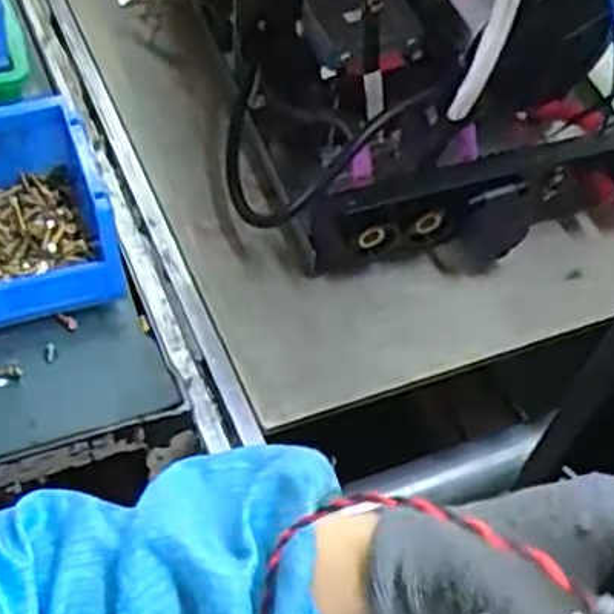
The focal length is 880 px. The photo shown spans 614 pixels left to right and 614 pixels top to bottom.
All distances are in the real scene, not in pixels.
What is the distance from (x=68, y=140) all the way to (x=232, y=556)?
41.1 cm

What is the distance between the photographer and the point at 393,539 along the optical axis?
1.118ft

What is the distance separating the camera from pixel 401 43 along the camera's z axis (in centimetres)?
69.8

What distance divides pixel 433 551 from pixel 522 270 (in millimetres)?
417

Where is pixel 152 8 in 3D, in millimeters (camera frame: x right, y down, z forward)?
(-149, -282, 861)

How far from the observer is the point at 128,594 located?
344 millimetres

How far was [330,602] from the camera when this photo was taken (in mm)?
356

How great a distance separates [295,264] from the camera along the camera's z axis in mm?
694

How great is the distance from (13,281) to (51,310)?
0.106ft

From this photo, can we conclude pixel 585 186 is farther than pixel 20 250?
Yes

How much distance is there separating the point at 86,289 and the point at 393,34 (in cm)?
30.1

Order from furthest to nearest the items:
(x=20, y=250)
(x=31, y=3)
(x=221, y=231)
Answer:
(x=31, y=3) > (x=221, y=231) > (x=20, y=250)

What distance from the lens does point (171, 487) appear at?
397mm

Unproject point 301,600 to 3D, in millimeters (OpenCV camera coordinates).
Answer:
(-2, 114, 332)

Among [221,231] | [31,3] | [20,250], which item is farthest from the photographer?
[31,3]

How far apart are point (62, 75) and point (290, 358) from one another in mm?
351

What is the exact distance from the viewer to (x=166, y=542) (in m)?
0.347

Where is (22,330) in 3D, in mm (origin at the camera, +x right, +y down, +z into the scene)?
(-200, 16, 604)

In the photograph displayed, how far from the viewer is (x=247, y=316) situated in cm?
67.7

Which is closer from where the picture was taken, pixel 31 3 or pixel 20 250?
pixel 20 250

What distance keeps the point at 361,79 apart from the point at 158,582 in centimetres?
44.9

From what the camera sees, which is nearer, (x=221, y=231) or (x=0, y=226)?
(x=0, y=226)

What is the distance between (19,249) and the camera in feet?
2.102
